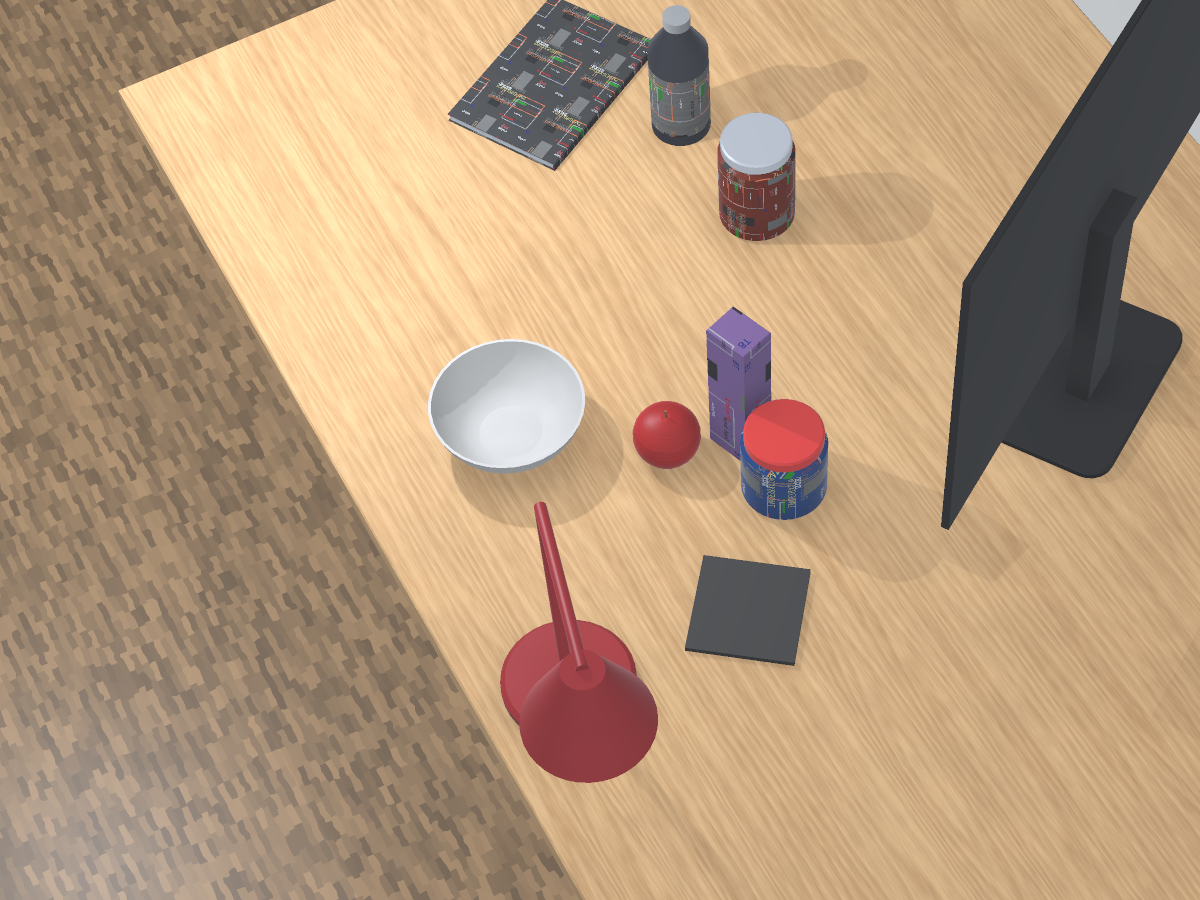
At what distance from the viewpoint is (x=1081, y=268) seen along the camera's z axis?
2645 millimetres

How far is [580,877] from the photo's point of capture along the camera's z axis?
255.1 centimetres

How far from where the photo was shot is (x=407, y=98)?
310.7cm

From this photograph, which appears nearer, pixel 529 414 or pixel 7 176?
pixel 529 414

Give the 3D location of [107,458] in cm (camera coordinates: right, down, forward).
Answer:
(-71.5, 1.2, 396.4)

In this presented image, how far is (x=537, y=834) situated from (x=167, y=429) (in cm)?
86.5

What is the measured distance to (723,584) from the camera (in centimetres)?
271.4

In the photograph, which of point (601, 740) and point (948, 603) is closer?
point (601, 740)

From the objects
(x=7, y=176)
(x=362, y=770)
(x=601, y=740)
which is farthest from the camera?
(x=7, y=176)

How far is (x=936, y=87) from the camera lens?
120.96 inches

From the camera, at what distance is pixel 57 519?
3.909m

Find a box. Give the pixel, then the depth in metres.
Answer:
[736, 375], 2.681 metres

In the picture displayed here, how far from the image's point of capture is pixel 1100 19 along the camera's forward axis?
3.721 meters

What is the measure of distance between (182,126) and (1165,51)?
1.134 m

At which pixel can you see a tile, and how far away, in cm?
[748, 610], 269.6 cm

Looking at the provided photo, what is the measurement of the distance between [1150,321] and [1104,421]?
0.139 meters

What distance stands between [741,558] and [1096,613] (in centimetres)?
35.4

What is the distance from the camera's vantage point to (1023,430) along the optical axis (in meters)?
2.793

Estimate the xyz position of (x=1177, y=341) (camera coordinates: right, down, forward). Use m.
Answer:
(0.602, -0.113, 2.845)
